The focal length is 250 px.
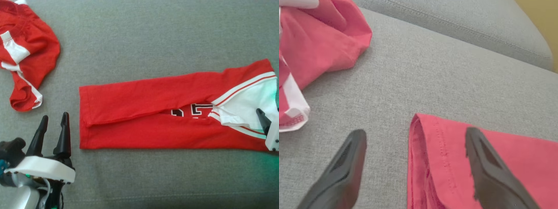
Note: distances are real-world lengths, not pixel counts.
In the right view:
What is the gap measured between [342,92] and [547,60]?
2.076 ft

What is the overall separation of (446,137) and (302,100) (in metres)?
0.111

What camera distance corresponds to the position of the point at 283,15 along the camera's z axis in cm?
18.2

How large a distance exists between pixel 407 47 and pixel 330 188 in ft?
0.877

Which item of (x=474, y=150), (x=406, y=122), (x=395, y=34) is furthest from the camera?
(x=395, y=34)

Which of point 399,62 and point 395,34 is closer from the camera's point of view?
point 399,62

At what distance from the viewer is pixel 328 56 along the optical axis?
20.6 centimetres

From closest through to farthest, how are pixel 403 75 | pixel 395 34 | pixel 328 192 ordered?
pixel 328 192
pixel 403 75
pixel 395 34

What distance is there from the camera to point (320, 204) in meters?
0.066

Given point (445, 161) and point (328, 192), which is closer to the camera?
point (328, 192)

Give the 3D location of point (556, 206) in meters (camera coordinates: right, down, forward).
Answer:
(0.112, 0.083, 0.198)

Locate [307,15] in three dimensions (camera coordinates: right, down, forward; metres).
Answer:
(-0.092, -0.075, 0.209)

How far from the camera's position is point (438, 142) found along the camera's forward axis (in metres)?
0.189

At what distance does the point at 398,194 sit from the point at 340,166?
0.100 metres

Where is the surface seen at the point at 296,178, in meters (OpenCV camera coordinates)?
(-0.077, 0.047, 0.154)

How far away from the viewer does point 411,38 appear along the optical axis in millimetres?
349

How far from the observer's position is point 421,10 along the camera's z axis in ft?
1.821

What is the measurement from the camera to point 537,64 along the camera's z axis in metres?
0.666

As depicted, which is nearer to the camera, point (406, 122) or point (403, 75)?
point (406, 122)

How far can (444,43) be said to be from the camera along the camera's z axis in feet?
1.254

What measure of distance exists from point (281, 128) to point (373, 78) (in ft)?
0.346

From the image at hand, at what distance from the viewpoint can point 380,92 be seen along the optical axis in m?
0.235

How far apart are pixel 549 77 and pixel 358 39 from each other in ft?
1.109
